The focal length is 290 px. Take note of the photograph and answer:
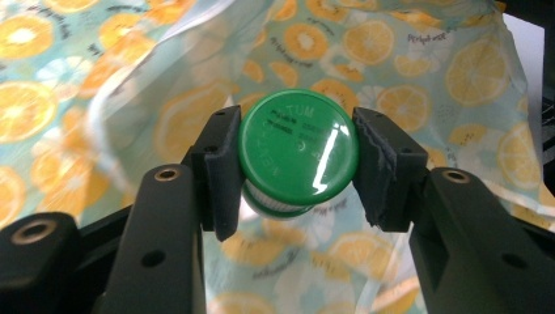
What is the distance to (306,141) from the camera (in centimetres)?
8.5

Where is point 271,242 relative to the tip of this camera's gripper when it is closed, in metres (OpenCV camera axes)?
(-0.008, 0.057, 0.065)

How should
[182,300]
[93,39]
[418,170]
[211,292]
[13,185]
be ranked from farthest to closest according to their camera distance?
[93,39] → [13,185] → [211,292] → [418,170] → [182,300]

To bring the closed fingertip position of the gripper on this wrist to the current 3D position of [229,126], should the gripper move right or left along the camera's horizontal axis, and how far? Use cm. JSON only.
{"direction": "left", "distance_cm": 1.9}

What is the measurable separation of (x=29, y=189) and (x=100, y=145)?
0.120 meters

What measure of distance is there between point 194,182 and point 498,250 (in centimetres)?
6.5

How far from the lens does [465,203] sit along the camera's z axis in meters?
0.063

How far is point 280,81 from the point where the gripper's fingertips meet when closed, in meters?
0.163

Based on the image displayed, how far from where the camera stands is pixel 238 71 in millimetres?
255

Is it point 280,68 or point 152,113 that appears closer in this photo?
point 152,113

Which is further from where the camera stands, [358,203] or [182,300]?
[358,203]

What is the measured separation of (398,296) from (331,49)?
0.739 feet

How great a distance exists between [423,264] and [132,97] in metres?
0.118

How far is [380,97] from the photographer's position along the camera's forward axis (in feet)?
0.878

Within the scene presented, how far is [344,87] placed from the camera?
267mm

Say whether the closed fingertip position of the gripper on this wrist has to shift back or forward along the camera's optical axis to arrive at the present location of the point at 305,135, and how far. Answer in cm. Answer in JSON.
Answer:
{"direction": "back", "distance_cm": 2.2}

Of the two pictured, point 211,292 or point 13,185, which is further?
point 13,185

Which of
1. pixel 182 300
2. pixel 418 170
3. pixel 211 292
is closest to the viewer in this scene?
pixel 182 300

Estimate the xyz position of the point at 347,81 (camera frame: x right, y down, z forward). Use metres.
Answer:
(0.067, -0.072, 0.270)

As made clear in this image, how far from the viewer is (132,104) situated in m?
0.117

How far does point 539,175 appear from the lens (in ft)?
0.680

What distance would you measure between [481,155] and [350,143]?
0.662 ft

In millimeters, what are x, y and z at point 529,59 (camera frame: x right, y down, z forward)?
(305, -118, 342)

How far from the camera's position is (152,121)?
4.87 inches

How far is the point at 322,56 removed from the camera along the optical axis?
0.911 feet

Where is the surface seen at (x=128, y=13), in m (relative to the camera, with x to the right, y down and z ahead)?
(-0.135, -0.130, 0.255)

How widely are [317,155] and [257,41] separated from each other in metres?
0.220
